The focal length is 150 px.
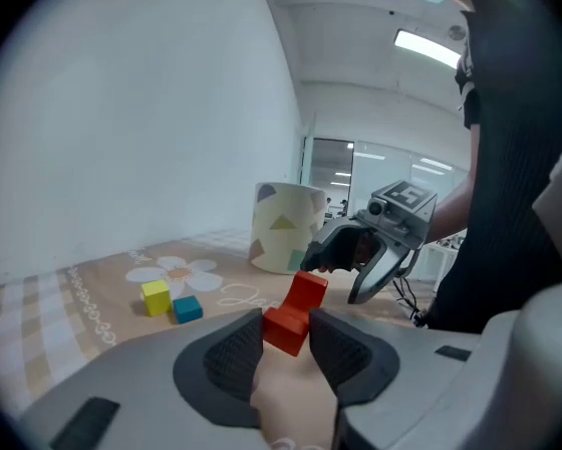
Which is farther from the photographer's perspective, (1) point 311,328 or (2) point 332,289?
(2) point 332,289

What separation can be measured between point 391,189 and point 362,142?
3192 millimetres

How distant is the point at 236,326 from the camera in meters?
0.075

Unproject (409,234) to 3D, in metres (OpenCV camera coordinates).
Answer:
(0.162, 0.011, 0.154)

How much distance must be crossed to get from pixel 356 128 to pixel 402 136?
1001 millimetres

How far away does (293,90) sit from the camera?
63.53 inches

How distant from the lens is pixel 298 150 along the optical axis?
247.0cm

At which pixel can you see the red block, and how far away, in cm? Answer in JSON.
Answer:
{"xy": [304, 290], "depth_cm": 12.2}

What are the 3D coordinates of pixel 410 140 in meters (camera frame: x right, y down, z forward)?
(2.620, -1.776, 2.265)

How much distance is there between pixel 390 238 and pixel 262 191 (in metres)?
0.249

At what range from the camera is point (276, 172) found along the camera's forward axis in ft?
4.696

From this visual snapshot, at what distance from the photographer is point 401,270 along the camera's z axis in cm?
16.2

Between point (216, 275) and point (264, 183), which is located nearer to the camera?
point (216, 275)

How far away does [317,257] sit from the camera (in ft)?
0.540

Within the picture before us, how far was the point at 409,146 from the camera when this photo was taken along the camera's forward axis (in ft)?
7.570

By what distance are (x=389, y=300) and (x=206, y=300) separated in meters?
0.319

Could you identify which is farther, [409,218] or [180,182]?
[180,182]

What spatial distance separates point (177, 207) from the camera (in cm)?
44.6
